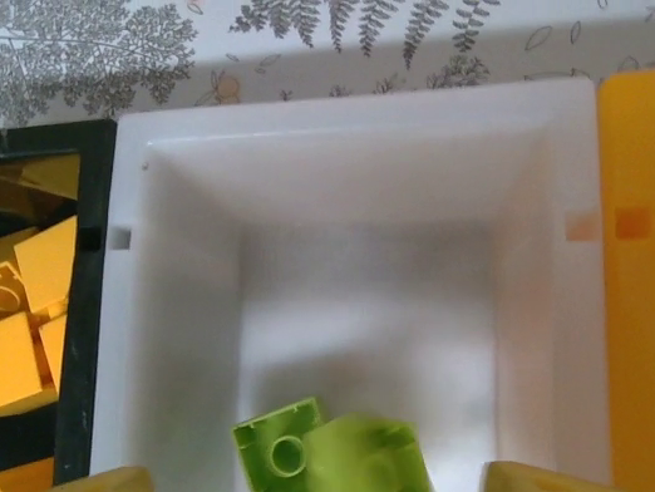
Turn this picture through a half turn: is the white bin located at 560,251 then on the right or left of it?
left
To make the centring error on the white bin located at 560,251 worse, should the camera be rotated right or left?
left
